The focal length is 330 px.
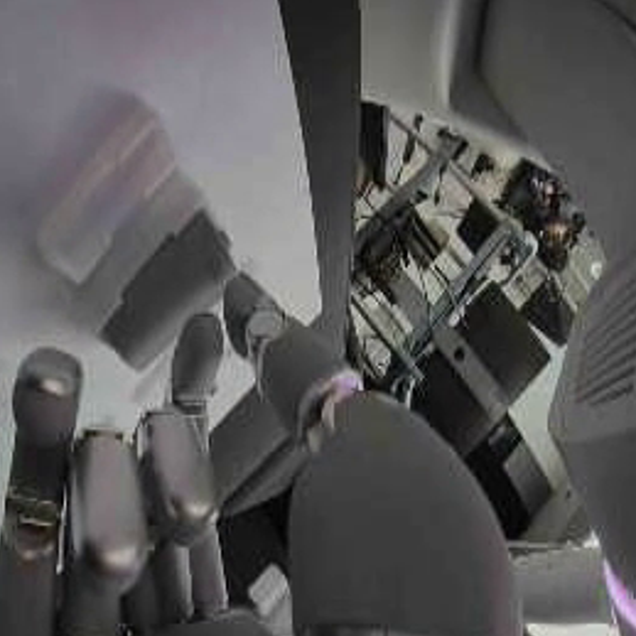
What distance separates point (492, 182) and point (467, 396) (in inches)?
70.65

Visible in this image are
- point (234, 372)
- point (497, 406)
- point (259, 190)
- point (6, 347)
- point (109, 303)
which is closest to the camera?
point (6, 347)

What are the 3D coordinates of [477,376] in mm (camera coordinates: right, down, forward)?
(586, 141, 1167)

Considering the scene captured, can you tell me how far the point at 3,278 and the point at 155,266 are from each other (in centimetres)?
6.2

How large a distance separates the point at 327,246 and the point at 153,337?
186mm

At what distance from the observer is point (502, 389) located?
1.152 meters

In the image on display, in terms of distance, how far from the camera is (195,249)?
0.132 metres

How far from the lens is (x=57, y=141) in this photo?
8.1 cm

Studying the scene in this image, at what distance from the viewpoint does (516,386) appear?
1.138 m

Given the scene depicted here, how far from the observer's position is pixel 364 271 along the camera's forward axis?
1.322 meters

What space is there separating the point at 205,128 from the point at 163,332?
7.2 centimetres

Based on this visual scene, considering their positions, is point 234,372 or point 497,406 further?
point 497,406

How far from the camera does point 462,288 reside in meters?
1.266

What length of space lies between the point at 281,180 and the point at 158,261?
8.4 cm

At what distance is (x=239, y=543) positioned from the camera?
5.518 feet

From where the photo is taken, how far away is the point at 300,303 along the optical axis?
12.17 inches

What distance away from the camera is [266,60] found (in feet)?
0.430

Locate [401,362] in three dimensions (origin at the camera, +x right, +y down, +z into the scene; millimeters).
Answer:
(290, 113, 1154)

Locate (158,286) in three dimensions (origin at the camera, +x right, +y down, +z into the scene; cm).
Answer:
(-6.5, -1.3, 12.8)

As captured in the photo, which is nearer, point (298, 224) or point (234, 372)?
point (298, 224)

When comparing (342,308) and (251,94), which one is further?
(342,308)

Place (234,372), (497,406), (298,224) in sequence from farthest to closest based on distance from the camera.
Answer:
(497,406)
(234,372)
(298,224)

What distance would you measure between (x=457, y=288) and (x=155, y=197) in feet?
4.166
